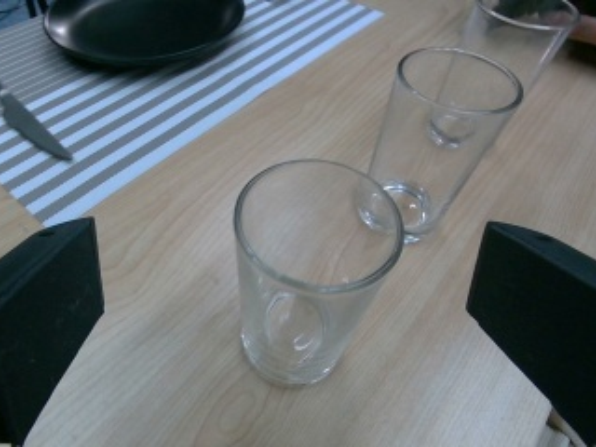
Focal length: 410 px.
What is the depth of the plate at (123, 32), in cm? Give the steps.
True size: about 18.3 cm
Edges: (47, 33), (228, 33)
Size in the image = 228 - 47 = 181 px
Depth = focal length * true size / size in the image = 410 * 18.3 / 181 = 41.5 cm
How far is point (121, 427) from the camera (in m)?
0.21
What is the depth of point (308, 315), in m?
0.16
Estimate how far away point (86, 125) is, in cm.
35.3
